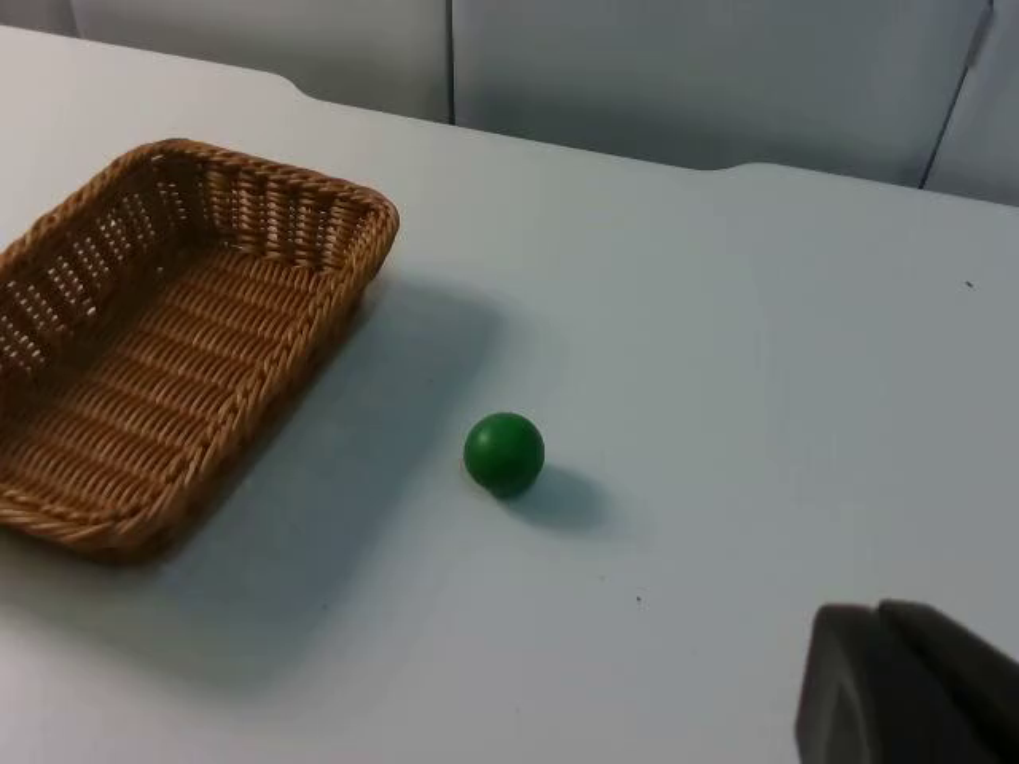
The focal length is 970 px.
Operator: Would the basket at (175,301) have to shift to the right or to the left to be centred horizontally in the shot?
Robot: right
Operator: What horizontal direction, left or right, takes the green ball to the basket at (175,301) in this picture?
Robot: left
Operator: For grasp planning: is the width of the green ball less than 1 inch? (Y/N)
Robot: N
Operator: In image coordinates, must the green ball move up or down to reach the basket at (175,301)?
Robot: up
